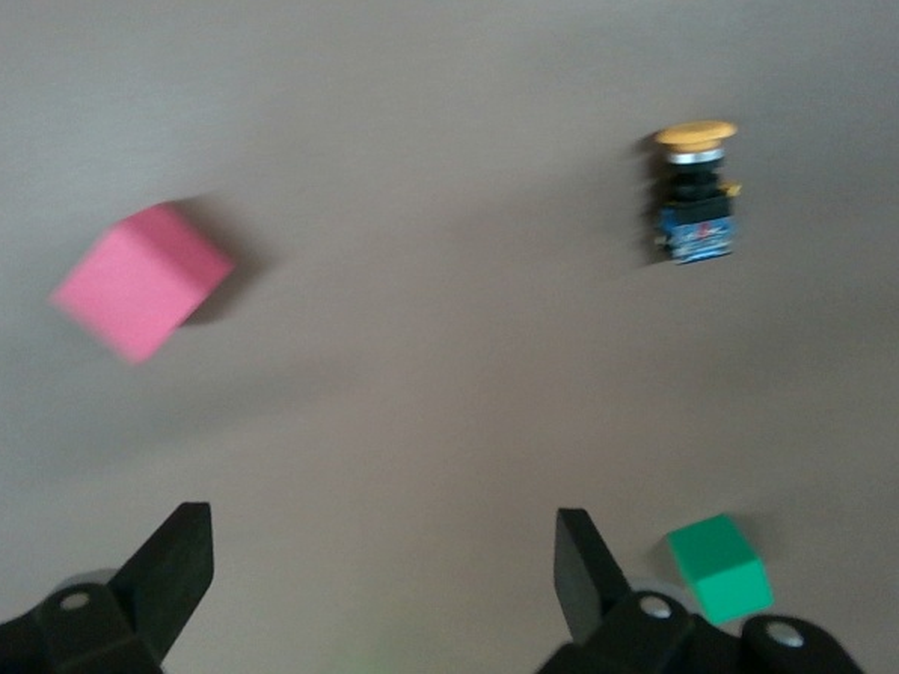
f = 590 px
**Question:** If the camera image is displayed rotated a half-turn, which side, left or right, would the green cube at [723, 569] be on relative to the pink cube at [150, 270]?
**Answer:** left

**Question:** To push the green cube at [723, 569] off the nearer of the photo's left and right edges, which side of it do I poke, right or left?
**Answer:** left

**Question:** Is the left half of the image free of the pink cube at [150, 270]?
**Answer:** no

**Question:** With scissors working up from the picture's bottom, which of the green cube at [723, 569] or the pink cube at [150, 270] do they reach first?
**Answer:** the green cube

